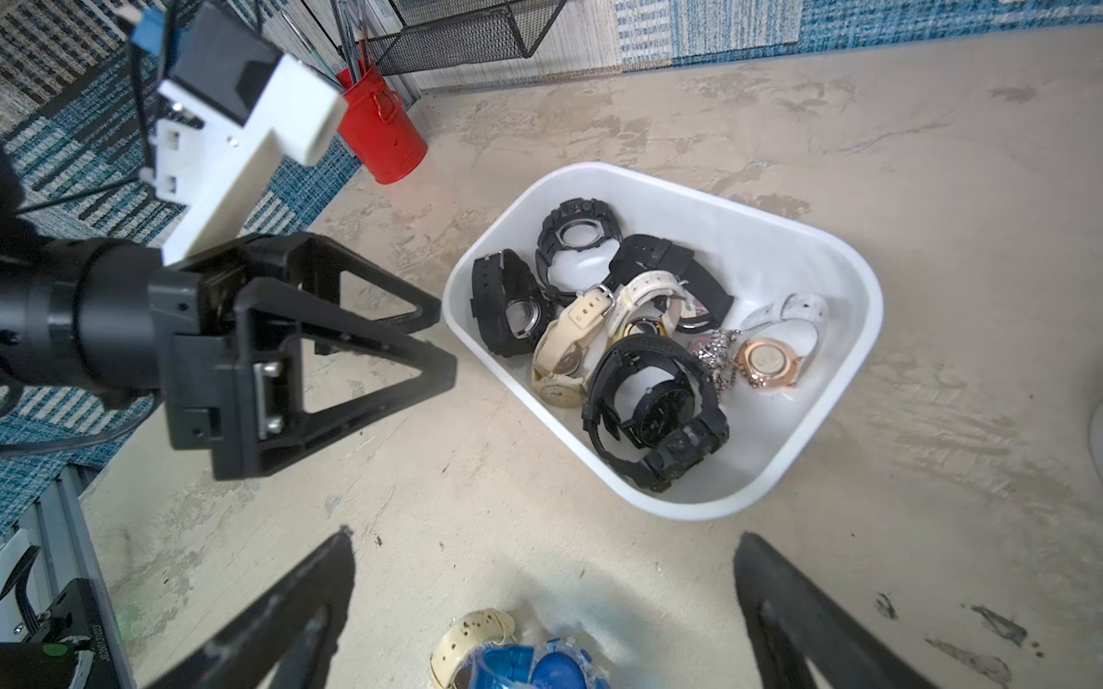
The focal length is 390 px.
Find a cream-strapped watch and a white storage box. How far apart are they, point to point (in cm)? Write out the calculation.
Cream-strapped watch: at (656, 283), depth ≈ 23.6 cm
White storage box: at (767, 256), depth ≈ 23.5 cm
Difference across the image ≈ 6.9 cm
Depth difference = 23.6 - 23.5 = 0.1 cm
Total distance = √(difference across the image² + depth difference²) = √(6.9² + 0.1²) = 6.9 cm
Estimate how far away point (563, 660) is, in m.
0.20
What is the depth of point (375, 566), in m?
0.28
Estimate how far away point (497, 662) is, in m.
0.18
